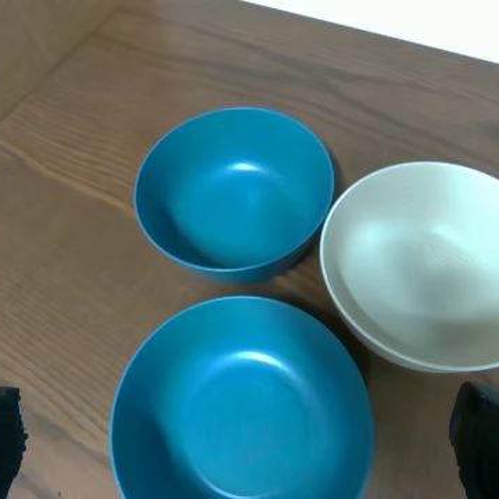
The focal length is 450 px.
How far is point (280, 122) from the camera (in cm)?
41.4
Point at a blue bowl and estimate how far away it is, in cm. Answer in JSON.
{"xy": [241, 416], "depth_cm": 34.1}
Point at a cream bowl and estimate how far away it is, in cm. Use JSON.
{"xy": [444, 264], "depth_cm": 38.6}
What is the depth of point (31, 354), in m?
0.393
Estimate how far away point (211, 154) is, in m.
0.447
